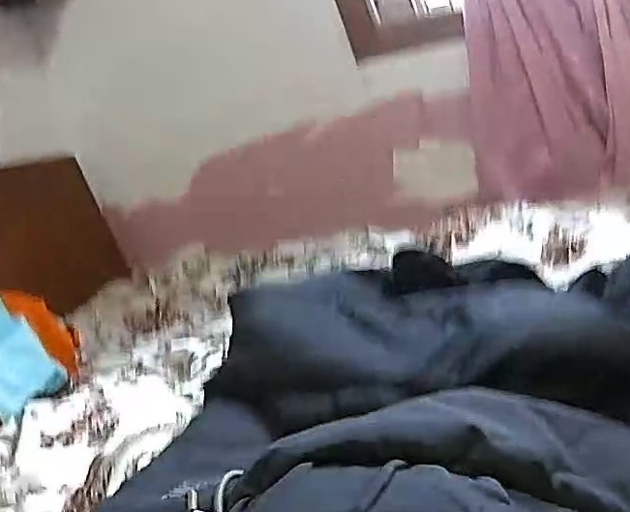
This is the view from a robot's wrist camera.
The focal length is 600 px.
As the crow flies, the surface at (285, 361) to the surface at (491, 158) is 1.19 meters.
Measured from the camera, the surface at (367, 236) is 1.31 meters away.
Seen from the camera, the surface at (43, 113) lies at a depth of 1.64 meters.
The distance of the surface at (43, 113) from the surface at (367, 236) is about 1.04 meters.
